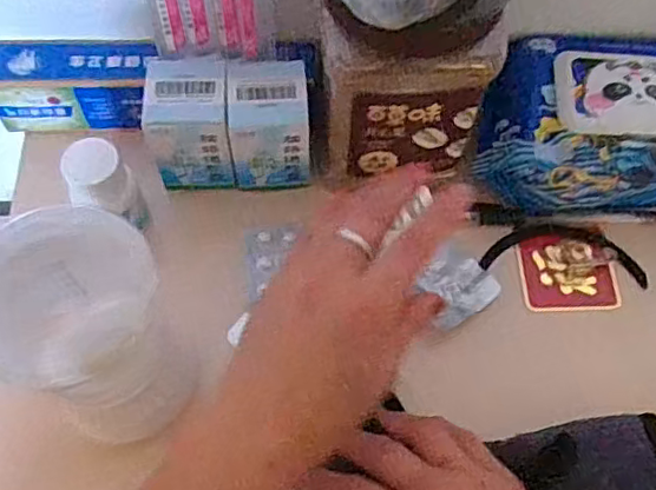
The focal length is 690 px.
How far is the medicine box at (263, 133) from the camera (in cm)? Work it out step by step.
Edges: (266, 61), (270, 188)
Real span ≈ 7.7 cm
Span in the image = sqrt((270 - 266)^2 + (188 - 61)^2) = 127 px
Depth = focal length * real span / span in the image = 690 * 7.7 / 127 = 41.8 cm
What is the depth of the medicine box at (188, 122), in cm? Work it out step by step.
Edges: (180, 58), (191, 188)
Real span ≈ 7.9 cm
Span in the image = sqrt((191 - 180)^2 + (188 - 58)^2) = 130 px
Depth = focal length * real span / span in the image = 690 * 7.9 / 130 = 41.9 cm
